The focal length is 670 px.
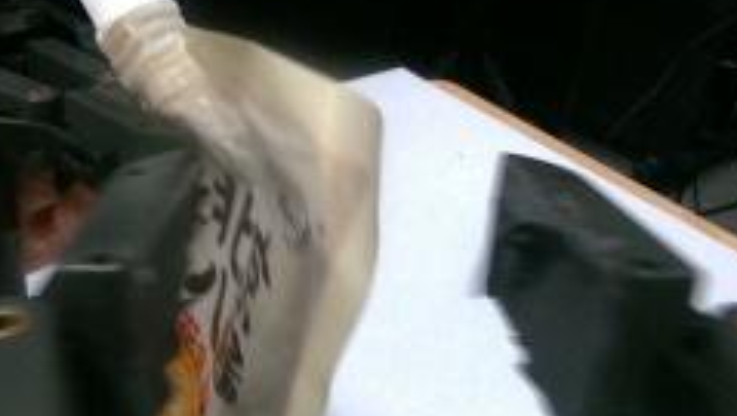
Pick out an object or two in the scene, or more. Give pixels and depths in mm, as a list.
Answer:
- pouch [269,269]: 131 mm

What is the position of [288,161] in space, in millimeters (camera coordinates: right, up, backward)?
(-15, 9, -123)

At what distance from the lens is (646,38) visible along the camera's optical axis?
1.61 metres

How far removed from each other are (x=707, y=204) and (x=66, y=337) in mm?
1961

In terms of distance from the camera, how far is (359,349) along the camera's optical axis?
42.4cm

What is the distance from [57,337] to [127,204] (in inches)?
0.84

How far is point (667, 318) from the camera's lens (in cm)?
7.5

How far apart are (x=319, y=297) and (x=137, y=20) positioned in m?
0.07

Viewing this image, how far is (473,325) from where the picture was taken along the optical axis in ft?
1.48

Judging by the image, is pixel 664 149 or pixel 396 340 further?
pixel 664 149

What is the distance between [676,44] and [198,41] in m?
1.65

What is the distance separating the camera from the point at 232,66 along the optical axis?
13.2cm

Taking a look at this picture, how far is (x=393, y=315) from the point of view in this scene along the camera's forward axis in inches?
17.71

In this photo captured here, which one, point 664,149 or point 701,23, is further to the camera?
point 664,149

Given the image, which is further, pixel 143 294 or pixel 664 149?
pixel 664 149

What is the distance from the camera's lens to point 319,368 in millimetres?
124

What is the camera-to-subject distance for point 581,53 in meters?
1.69

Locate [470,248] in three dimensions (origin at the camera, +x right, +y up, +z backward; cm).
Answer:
(7.3, -2.9, -51.7)
